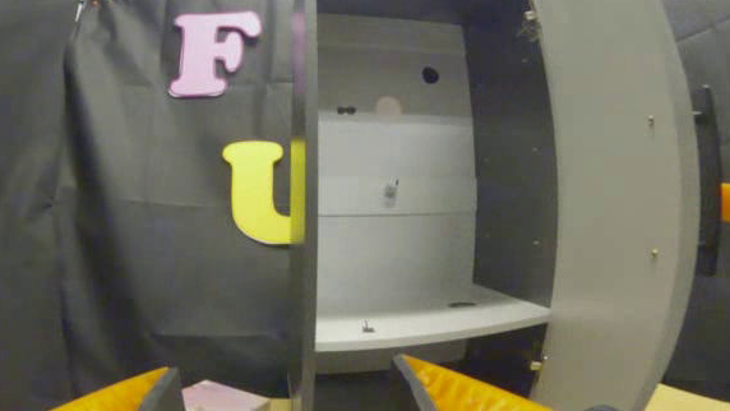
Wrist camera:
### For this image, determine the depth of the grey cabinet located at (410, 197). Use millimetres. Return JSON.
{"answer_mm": 853}

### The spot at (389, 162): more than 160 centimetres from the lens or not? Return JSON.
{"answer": false}

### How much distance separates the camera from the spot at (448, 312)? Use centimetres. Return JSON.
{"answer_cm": 68.7}

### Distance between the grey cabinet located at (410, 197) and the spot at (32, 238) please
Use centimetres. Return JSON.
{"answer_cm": 101.6}

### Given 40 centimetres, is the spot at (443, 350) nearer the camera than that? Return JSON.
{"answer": false}

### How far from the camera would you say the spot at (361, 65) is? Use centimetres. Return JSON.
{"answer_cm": 83.0}

